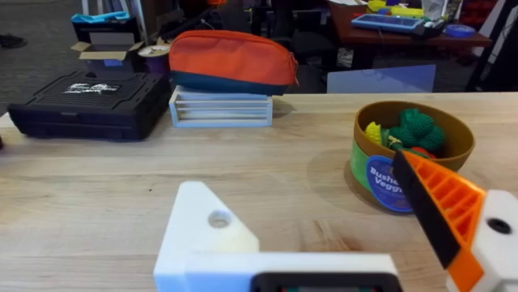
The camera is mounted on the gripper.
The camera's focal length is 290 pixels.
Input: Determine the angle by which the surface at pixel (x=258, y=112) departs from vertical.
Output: around 1 degree
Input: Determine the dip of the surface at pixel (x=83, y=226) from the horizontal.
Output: around 0 degrees
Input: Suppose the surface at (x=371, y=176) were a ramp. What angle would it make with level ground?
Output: around 83 degrees
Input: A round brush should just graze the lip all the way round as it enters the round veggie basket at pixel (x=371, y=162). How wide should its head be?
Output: around 13.0 centimetres
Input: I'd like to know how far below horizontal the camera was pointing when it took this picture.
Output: around 35 degrees
